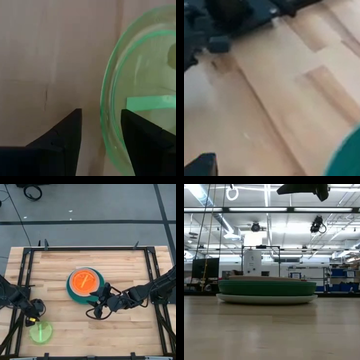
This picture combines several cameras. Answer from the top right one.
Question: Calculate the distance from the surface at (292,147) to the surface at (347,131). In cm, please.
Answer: 6.1 centimeters

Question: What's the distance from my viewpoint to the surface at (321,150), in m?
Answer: 0.401 meters

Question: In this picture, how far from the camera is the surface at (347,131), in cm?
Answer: 41.3 centimeters

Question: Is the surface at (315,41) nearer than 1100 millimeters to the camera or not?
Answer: Yes

